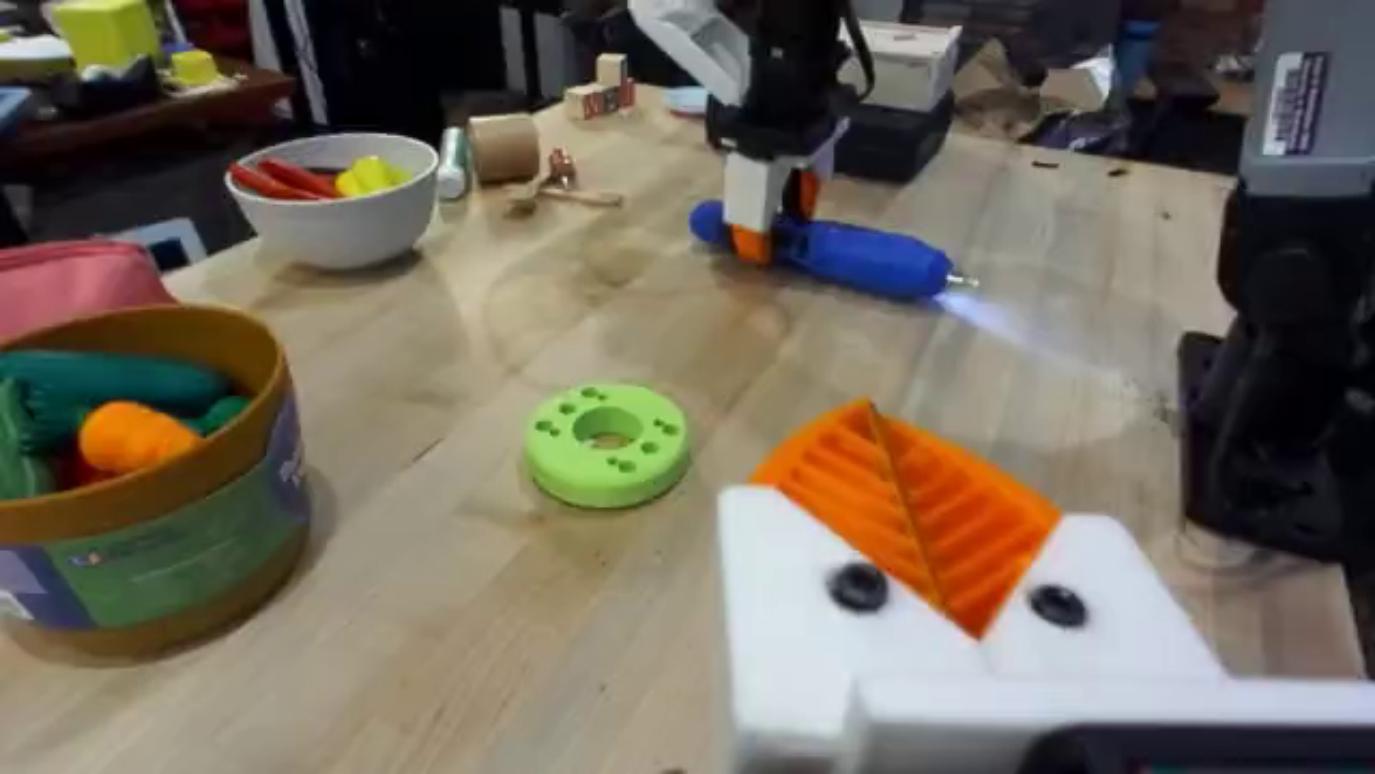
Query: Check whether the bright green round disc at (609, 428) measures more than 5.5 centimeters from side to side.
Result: yes
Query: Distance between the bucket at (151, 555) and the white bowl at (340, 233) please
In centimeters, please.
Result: 32.2 centimeters
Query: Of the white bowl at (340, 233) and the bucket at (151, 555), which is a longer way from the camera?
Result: the white bowl
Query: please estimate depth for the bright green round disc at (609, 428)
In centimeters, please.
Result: 44.5 centimeters
